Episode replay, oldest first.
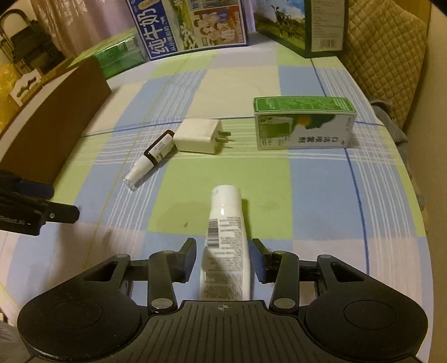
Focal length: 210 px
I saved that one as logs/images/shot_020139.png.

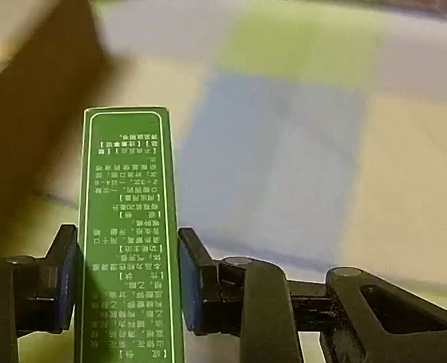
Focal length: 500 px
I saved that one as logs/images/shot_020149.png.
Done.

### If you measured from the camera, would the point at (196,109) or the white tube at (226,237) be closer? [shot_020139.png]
white tube at (226,237)

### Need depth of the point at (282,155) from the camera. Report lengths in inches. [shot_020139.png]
9.5

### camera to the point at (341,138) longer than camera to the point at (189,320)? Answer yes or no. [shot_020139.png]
Yes.

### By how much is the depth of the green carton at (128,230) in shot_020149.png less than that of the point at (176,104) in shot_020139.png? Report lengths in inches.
7.8

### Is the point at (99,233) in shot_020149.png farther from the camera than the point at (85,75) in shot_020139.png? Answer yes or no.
No.

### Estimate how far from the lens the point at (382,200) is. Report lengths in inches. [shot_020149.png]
14.5

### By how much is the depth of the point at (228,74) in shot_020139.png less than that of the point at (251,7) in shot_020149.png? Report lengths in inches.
6.0

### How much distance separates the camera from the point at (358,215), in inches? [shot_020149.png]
14.2

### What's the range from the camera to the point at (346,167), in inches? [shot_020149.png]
15.2

